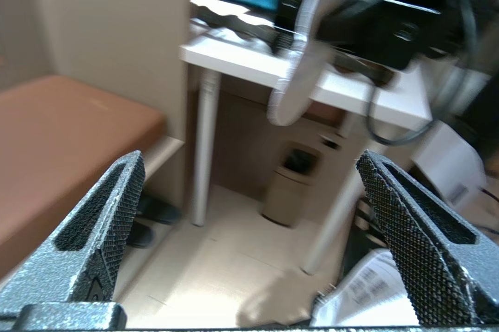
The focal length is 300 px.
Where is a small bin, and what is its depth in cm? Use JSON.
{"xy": [295, 172], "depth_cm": 111.0}
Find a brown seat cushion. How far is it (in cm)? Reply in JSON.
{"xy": [28, 144], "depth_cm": 70.6}
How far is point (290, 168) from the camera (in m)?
1.135
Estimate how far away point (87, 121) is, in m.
0.811
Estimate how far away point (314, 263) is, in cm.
107.9
